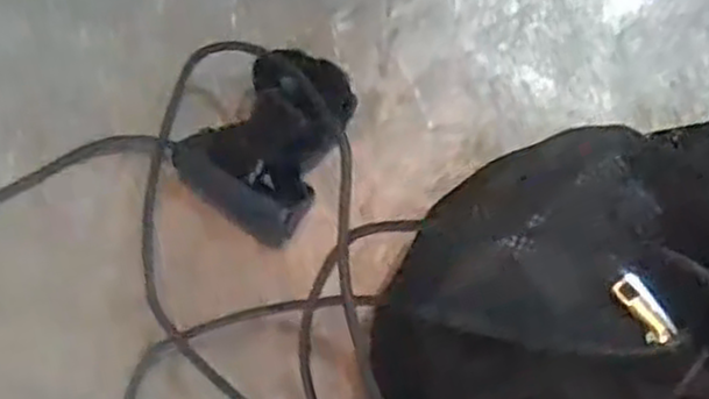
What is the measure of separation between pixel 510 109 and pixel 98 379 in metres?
0.259

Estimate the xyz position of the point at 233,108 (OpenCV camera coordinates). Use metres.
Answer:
(-0.066, -0.050, 0.485)

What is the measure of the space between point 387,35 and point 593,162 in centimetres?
13.2

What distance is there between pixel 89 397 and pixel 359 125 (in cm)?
19.9

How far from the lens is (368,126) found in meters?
0.479

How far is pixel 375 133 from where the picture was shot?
1.572 ft

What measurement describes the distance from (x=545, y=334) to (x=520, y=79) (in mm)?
154

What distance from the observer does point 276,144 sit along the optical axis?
0.438m

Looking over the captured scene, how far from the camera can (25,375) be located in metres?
0.448

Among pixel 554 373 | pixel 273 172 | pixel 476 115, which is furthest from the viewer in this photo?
pixel 476 115

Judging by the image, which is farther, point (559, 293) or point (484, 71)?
point (484, 71)

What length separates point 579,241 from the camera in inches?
16.37

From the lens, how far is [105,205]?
0.462m

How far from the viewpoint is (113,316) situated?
45.5 centimetres

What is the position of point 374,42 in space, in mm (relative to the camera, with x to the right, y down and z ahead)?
(11, -86, 484)

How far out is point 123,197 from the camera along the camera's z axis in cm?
46.3

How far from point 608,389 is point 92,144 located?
0.940ft

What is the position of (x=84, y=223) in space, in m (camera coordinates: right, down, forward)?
(-0.141, 0.013, 0.460)

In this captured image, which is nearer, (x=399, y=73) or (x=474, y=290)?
(x=474, y=290)

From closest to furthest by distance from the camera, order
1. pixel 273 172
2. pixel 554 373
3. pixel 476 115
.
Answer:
pixel 554 373, pixel 273 172, pixel 476 115

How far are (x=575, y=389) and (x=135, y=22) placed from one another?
0.299 m

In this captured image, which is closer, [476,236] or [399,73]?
[476,236]

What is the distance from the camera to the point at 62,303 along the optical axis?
1.488 ft
